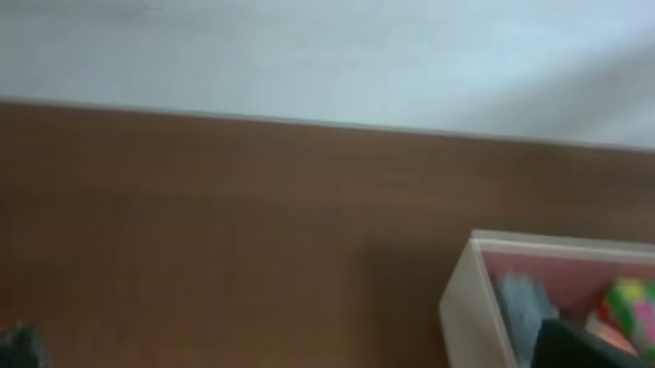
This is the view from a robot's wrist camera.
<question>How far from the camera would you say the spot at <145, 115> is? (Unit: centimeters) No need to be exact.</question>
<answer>The distance between the lens and the spot at <145, 115> is 60 cm.</answer>
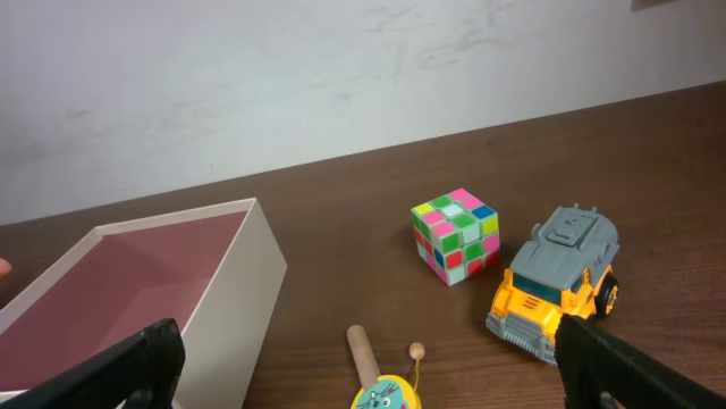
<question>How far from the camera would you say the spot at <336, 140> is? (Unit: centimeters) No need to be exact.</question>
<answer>The distance between the lens and the spot at <336, 140> is 62 cm.</answer>
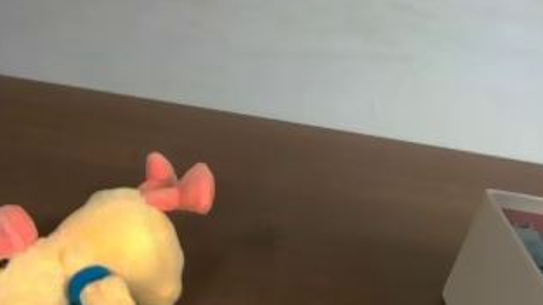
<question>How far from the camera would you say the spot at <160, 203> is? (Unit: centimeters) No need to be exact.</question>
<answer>The distance between the lens and the spot at <160, 203> is 34 cm.</answer>
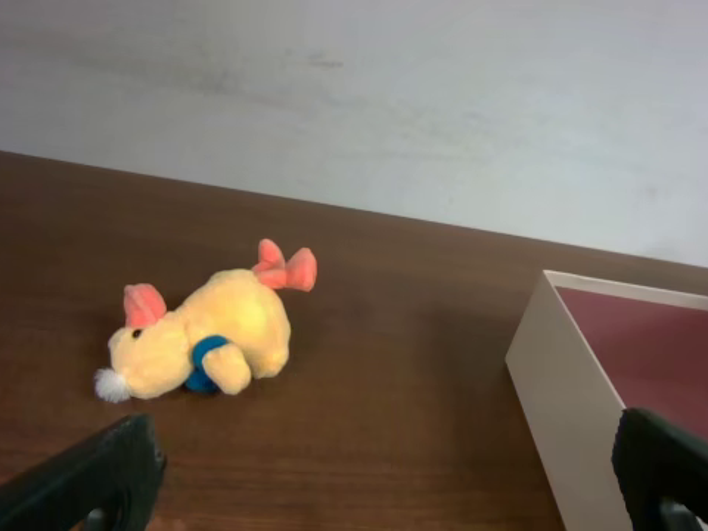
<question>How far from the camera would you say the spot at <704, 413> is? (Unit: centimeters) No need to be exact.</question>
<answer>The distance between the lens and the spot at <704, 413> is 38 cm.</answer>
